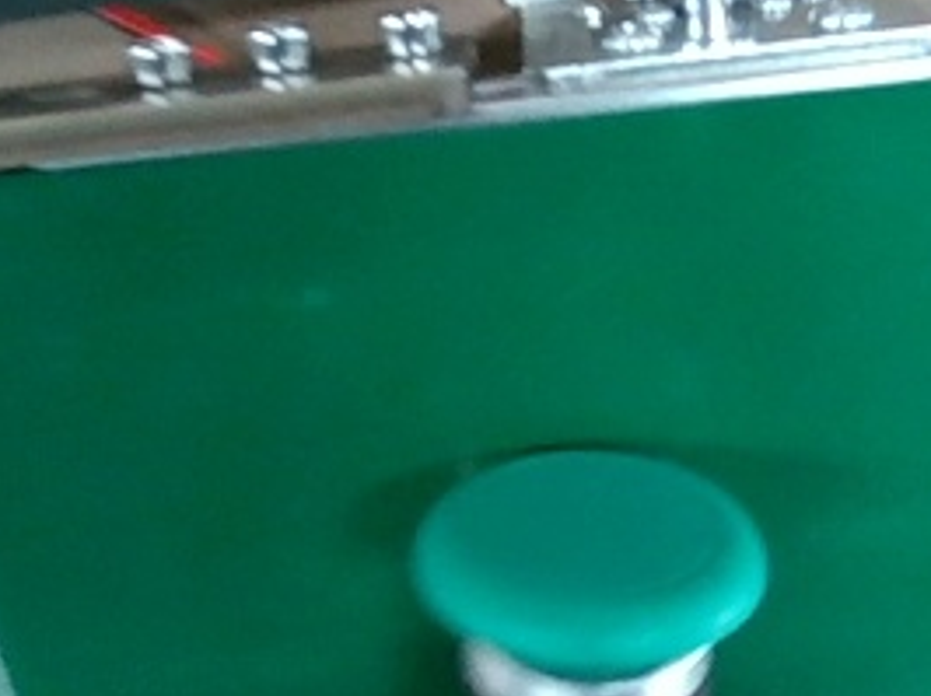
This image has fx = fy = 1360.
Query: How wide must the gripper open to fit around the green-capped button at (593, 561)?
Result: 2.8 cm
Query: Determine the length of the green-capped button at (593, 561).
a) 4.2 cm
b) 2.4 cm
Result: a
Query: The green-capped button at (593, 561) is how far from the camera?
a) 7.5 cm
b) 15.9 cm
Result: b
